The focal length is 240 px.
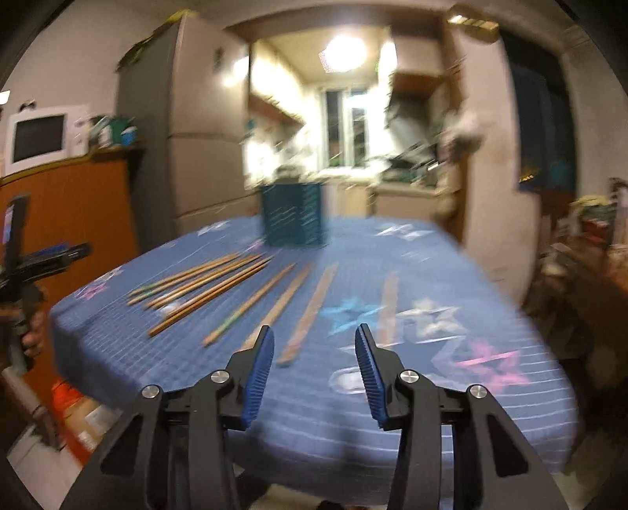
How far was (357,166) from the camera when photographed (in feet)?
10.989

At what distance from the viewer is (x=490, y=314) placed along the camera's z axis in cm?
23.4

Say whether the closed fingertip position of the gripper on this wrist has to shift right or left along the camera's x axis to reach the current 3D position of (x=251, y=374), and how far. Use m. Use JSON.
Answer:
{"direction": "left", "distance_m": 0.023}

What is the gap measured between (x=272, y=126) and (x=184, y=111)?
246.2 cm

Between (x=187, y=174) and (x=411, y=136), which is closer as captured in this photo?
(x=187, y=174)

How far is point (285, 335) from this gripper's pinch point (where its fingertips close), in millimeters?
114

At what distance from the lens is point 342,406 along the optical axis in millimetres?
152

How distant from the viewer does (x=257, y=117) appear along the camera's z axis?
2.486 metres

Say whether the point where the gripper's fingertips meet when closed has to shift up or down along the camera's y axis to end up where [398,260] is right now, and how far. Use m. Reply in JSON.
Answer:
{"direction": "up", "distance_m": 0.049}

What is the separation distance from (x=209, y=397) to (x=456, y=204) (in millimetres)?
1583

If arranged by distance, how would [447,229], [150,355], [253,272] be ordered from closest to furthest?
[150,355] → [253,272] → [447,229]

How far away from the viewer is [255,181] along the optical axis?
2614 millimetres

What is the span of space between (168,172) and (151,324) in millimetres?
842

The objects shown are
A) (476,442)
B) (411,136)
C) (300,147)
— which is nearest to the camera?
(476,442)

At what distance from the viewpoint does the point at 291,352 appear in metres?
0.209

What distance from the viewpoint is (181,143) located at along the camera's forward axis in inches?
31.86

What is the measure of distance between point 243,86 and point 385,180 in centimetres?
145.5

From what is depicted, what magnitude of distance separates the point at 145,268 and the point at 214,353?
0.364 meters

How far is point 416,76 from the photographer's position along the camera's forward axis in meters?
1.218

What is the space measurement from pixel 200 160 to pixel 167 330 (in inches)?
37.67

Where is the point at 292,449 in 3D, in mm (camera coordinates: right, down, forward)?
(-13, 114, 119)

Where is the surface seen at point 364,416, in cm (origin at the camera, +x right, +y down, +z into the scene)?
(3.5, 10.2, 14.1)

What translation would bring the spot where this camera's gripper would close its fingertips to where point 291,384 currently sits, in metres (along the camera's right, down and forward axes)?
(-0.018, 0.056, 0.045)

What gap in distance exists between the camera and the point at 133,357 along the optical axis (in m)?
0.186

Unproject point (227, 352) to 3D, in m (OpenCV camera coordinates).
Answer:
(-0.080, 0.081, 0.208)

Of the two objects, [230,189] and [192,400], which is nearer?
[192,400]

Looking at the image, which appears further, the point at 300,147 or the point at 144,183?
the point at 300,147
